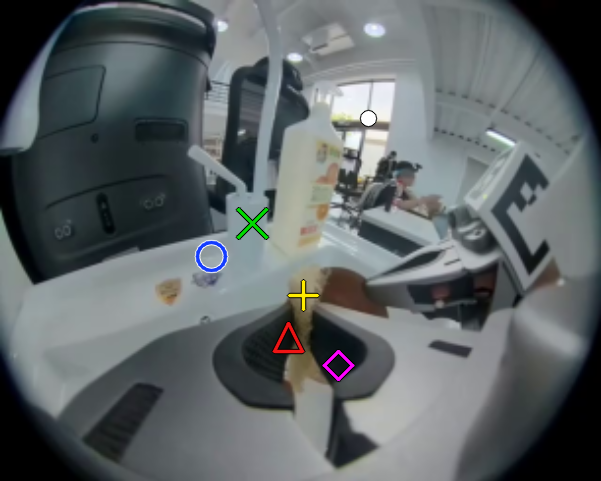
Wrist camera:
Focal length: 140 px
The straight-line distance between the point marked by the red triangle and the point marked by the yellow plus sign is 3 centimeters.
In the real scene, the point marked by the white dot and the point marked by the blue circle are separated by 582 centimeters, point to point.
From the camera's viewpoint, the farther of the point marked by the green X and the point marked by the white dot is the point marked by the white dot.
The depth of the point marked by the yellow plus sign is 7 centimeters.
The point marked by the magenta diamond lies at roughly 5 centimeters from the camera.
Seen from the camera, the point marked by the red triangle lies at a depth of 7 centimeters.
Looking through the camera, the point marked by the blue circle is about 21 centimeters away.
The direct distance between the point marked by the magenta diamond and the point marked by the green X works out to 17 centimeters.
